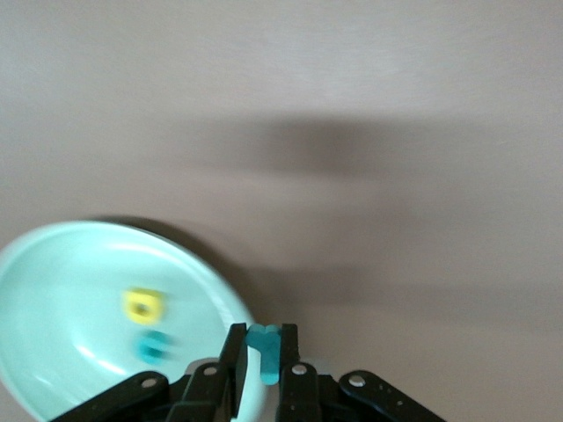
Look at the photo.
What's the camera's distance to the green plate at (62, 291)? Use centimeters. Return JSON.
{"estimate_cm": 24.0}
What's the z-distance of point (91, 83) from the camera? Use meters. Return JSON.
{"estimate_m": 0.201}
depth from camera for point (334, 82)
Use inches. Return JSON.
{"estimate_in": 7.3}
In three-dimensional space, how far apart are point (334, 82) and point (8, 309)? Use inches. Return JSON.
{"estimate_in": 10.4}
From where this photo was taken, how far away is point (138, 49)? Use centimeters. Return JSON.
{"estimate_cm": 19.1}
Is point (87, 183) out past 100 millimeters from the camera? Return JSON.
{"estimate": true}
